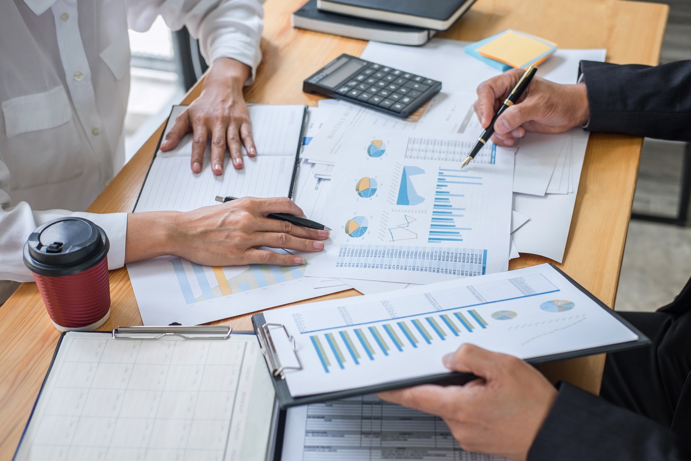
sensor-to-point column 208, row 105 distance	997 millimeters.
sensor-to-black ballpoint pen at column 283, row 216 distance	839 millimeters.
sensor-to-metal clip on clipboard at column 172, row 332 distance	736 millimeters.
